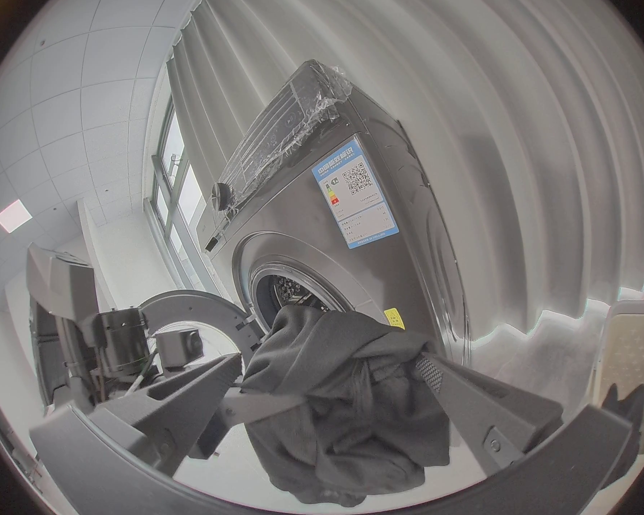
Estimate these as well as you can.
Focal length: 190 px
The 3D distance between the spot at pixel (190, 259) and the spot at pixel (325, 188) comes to 114 inches.
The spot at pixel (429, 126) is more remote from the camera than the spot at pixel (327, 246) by 7 inches.
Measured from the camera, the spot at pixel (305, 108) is 7 inches away.
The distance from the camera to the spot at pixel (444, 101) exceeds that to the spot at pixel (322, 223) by 6 inches.
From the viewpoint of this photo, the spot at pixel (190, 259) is 94 inches away.
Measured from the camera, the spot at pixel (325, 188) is 9 inches away.
